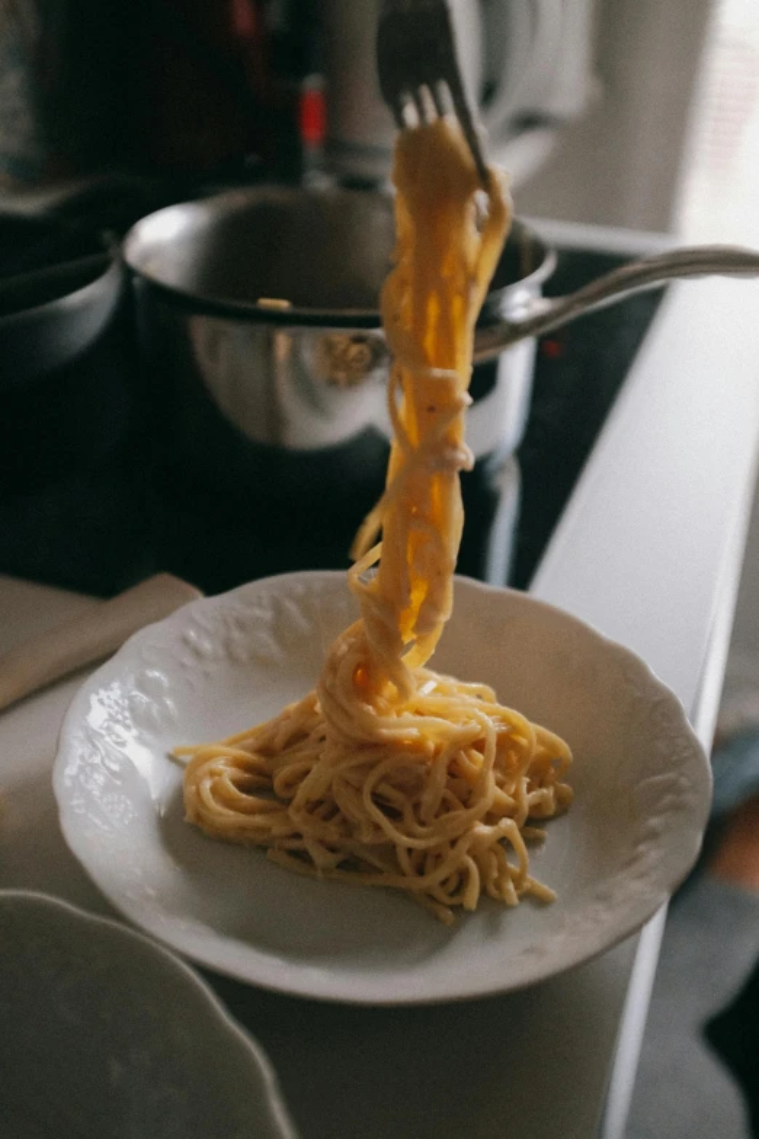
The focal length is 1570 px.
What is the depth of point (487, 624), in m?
0.64
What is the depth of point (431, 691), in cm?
61.2
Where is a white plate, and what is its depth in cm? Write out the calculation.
Position in the image: (333, 917)
Endpoints: (54, 783), (705, 812)
Size in the image = √((705 - 54)² + (812 - 783)²) = 652 px
True size ≈ 23.1 cm
Depth = focal length × true size / size in the image = 1570 × 23.1 / 652 = 55.6 cm
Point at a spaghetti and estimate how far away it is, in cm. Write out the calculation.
Position in the image: (374, 690)
Endpoints: (380, 882), (455, 125)
Size in the image = √((455 - 380)² + (882 - 125)²) = 761 px
True size ≈ 27.6 cm
Depth = focal length × true size / size in the image = 1570 × 27.6 / 761 = 56.9 cm
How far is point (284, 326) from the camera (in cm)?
65.9
